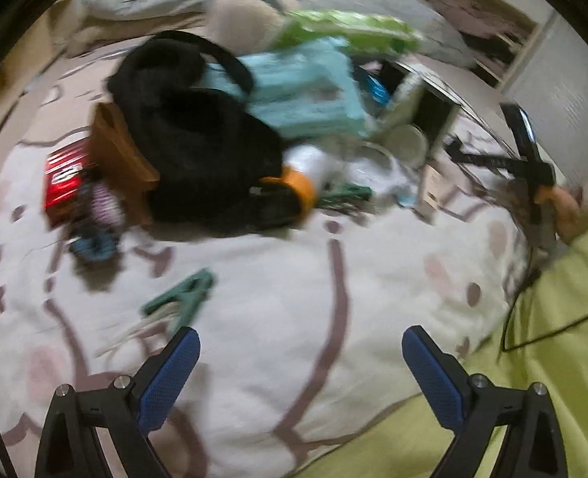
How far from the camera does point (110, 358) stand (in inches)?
4.07

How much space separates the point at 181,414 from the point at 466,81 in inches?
51.30

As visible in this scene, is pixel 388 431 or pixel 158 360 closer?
pixel 158 360

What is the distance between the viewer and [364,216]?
202 millimetres

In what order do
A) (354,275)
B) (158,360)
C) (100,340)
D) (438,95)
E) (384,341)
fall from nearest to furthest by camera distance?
(158,360), (100,340), (384,341), (354,275), (438,95)

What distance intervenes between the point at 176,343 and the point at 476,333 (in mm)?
239

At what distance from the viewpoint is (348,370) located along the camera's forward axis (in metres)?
0.133

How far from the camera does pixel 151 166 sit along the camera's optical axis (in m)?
0.128

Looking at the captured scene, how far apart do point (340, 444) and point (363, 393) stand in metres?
0.040

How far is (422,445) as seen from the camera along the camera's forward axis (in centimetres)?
11.1

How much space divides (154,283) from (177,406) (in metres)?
0.077

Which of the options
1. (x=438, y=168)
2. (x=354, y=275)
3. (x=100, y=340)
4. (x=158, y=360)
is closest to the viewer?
(x=158, y=360)

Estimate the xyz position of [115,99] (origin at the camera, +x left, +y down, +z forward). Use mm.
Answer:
(138, -112, 132)

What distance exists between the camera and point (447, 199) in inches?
9.53

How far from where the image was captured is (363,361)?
0.138 meters

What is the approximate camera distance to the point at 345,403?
123 millimetres

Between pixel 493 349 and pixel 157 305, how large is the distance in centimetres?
32.0

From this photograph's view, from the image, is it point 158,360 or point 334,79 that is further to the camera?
point 334,79

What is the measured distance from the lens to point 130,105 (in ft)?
0.443

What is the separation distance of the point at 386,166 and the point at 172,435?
0.878 feet

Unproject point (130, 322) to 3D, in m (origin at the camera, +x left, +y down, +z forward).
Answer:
(0.100, 0.049, 0.120)

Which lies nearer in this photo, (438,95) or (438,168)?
(438,95)

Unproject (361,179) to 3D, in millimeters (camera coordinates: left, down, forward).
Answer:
(-62, -56, 218)
